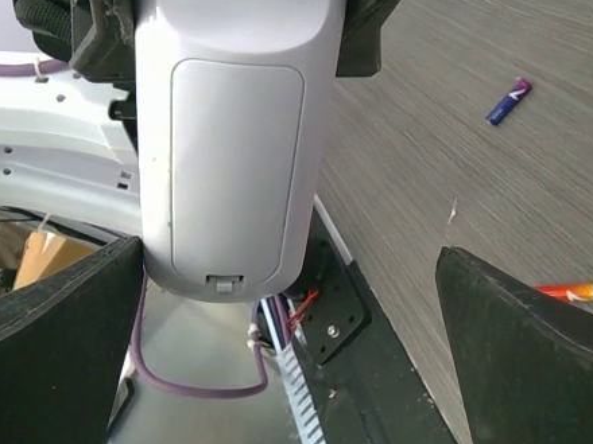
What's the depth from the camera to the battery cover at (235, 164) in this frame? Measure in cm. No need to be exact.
12

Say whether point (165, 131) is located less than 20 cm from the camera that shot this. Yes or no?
Yes

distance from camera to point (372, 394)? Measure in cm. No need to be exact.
42

